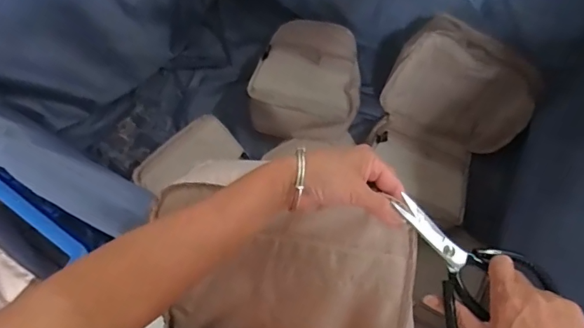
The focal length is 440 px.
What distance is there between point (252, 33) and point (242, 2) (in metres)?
0.106

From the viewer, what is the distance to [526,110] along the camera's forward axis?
1085 millimetres

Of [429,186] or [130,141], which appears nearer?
[429,186]

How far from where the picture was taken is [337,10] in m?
1.314

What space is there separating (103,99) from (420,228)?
97.5cm

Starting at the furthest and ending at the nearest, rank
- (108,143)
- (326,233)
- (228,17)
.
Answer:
(228,17) → (108,143) → (326,233)

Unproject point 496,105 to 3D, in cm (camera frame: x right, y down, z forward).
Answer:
(52.5, -15.0, 112.4)

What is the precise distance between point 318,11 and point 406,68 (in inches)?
13.60

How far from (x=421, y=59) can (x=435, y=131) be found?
22.3 cm

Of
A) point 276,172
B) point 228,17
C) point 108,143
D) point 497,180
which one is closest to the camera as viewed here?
point 276,172

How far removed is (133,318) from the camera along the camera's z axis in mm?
327

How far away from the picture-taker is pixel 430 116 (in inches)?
48.86

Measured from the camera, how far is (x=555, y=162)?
3.026 ft

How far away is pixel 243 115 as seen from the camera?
1.353 metres

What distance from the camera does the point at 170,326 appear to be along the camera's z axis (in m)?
0.528

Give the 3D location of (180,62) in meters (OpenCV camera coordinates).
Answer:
(-0.343, -0.312, 1.336)

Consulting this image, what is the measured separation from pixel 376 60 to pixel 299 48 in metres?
0.243

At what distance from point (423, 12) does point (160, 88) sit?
802 millimetres

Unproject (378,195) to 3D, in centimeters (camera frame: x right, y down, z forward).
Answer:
(8.4, 3.1, 42.6)

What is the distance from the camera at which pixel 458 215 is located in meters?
1.071

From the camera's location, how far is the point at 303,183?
396mm

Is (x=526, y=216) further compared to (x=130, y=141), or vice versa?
(x=130, y=141)

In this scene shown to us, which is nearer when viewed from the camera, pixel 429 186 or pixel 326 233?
pixel 326 233
